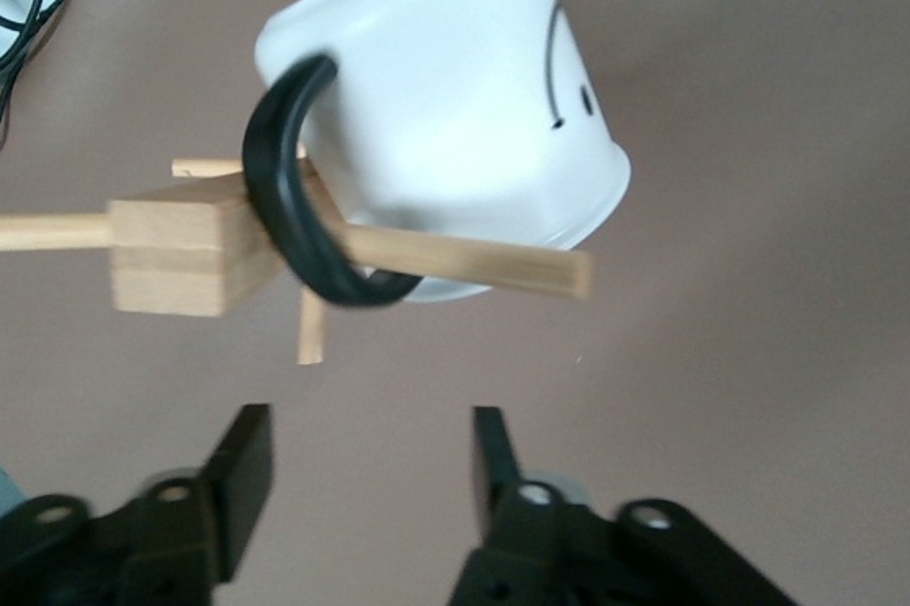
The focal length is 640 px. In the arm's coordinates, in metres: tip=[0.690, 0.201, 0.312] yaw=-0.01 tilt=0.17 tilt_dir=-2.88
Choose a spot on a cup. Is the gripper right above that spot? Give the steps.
Cup: pixel (455, 102)
Where the gripper would land: (465, 247)
Offset right in the image ≈ 0.021 m
Offset up in the image ≈ 0.092 m
Image right, in the arm's axes = (cos(yaw), sin(yaw)) = (cos(-0.01), sin(-0.01)) = (1.000, -0.010)
Image up, in the arm's axes = (-sin(yaw), cos(yaw)) = (0.010, 1.000)
Move = offset right × image right + offset up × image up = 0.021 × (1.000, -0.010) + 0.092 × (0.010, 1.000) = (0.022, 0.092) m
Target = tip + move = (0.690, 0.201) + (0.022, 0.092) = (0.712, 0.293) m
Distance to move = √(0.022² + 0.092²) = 0.095 m
Lined up (within 0.02 m)? 0.095 ≥ 0.02, so no
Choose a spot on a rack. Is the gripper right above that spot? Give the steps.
Rack: pixel (175, 250)
Where the gripper would land: (465, 247)
Offset right in the image ≈ -0.034 m
Offset up in the image ≈ 0.061 m
Image right, in the arm's axes = (cos(yaw), sin(yaw)) = (cos(-0.01), sin(-0.01)) = (1.000, -0.010)
Image up, in the arm's axes = (-sin(yaw), cos(yaw)) = (0.010, 1.000)
Move = offset right × image right + offset up × image up = -0.034 × (1.000, -0.010) + 0.061 × (0.010, 1.000) = (-0.033, 0.061) m
Target = tip + move = (0.690, 0.201) + (-0.033, 0.061) = (0.657, 0.262) m
Distance to move = √((-0.033)² + 0.061²) = 0.069 m
Lined up (within 0.02 m)? 0.069 ≥ 0.02, so no
